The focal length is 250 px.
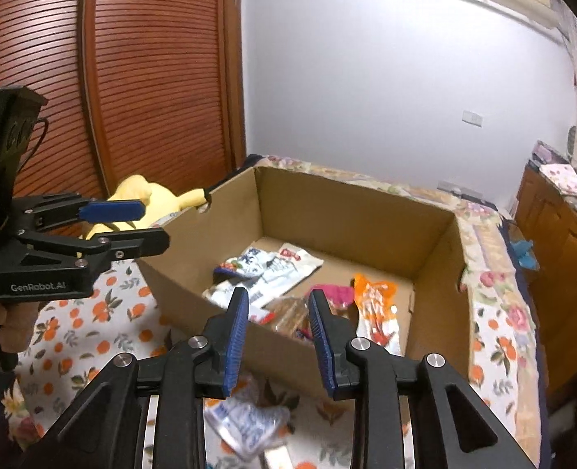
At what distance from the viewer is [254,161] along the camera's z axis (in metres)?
1.20

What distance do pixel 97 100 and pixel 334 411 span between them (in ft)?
3.09

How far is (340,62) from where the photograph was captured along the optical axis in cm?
157.5

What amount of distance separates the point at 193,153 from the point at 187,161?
0.174ft

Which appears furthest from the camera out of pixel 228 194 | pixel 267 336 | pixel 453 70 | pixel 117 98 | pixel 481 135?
pixel 481 135

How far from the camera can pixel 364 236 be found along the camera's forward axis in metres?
0.35

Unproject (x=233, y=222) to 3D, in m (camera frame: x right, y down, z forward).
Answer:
(-0.078, -0.017, 0.356)

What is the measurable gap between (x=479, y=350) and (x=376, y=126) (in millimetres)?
1875

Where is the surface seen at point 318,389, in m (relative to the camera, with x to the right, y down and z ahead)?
(0.028, 0.135, 0.189)

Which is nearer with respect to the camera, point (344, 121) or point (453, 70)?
point (453, 70)

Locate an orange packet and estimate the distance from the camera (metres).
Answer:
(375, 293), 0.312 metres

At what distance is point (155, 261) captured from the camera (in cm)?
24.0

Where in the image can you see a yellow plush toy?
(149, 199)

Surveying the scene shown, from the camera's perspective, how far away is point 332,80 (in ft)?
5.53

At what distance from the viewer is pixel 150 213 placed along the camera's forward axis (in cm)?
64.3

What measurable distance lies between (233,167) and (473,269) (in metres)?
1.27

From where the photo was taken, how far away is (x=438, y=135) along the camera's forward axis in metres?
1.58

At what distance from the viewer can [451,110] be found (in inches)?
56.07

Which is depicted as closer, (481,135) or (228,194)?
(228,194)

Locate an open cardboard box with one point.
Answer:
(349,215)
